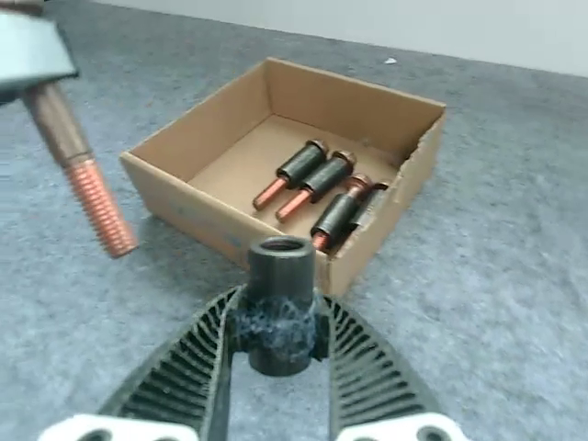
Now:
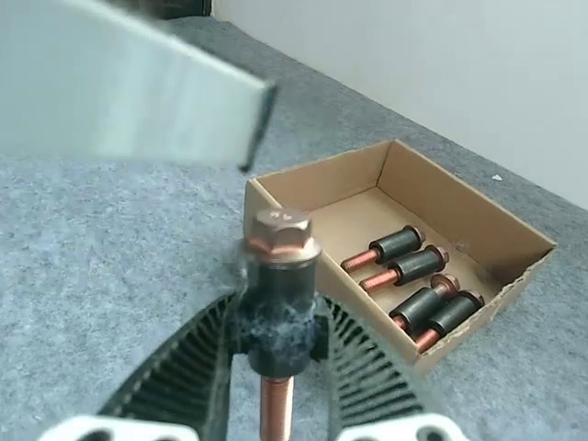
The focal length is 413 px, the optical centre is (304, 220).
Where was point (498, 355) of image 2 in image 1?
[425, 231]
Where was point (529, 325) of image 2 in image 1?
[449, 192]
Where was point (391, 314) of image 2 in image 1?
[311, 232]
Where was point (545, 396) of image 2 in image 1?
[475, 252]
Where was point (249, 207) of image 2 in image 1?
[138, 184]
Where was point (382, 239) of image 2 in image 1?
[286, 164]
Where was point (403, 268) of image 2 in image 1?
[312, 184]
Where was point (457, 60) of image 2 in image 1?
out of view
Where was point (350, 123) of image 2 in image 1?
[233, 58]
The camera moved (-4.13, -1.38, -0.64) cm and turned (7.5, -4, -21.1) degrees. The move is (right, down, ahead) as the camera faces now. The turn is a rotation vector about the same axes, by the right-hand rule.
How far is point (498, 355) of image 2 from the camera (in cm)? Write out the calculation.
Same point in image 1: (425, 231)
Lens distortion: small
Corrected for the turn = (425, 231) rotated by (-7.5, 4, 21.1) degrees = (436, 336)
Shift in x = 436 − 498 = -62 px
Pixels from centre = 436 − 304 = 132 px
Depth = (focal length × move right − pixels from centre × move ahead) / shift = (413 × (-4.13) − 132 × (-0.64)) / (-62) = (-1705.69 − (-84.48)) / (-62) = -1621.21 / (-62) = 26.1 cm
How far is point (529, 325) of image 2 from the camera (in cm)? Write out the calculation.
Same point in image 1: (449, 192)
Lens distortion: small
Corrected for the turn = (449, 192) rotated by (-7.5, 4, 21.1) degrees = (473, 306)
Shift in x = 473 − 529 = -56 px
Pixels from centre = 473 − 304 = 169 px
Depth = (focal length × move right − pixels from centre × move ahead) / shift = (413 × (-4.13) − 169 × (-0.64)) / (-56) = (-1705.69 − (-108.16)) / (-56) = -1597.53 / (-56) = 28.5 cm
